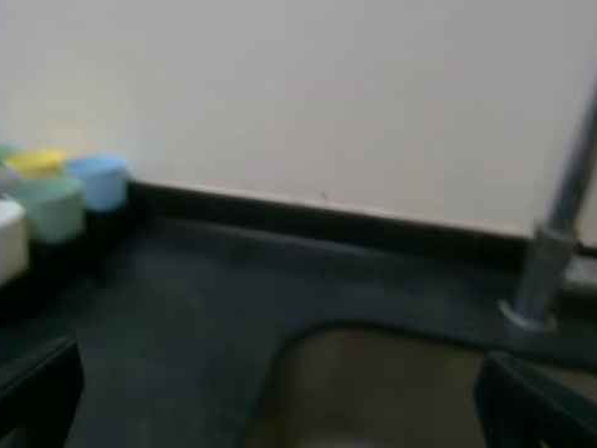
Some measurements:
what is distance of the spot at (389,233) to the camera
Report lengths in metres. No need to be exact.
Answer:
about 0.49 metres
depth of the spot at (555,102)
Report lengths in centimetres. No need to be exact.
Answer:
about 41 centimetres
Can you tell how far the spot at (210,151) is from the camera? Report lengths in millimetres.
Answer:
about 517 millimetres
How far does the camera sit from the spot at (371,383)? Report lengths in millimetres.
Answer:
about 317 millimetres
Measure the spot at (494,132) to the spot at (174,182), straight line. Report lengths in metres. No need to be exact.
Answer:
about 0.39 metres
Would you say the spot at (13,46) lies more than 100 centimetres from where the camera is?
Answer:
no
